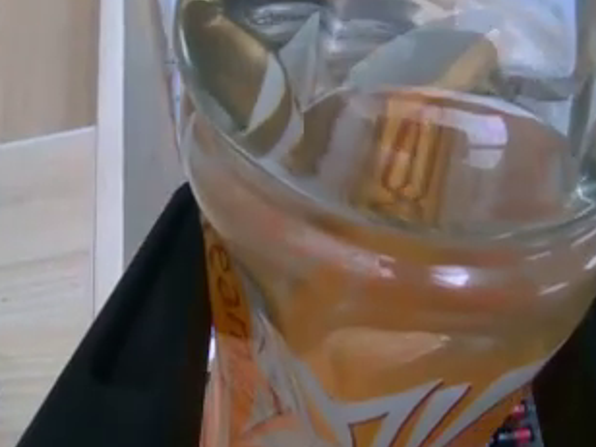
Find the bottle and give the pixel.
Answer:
(417,219)

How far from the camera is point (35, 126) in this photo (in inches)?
41.79

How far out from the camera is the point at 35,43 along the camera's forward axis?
1.131 m

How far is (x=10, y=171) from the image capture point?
0.366 m

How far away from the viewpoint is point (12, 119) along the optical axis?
43.04 inches
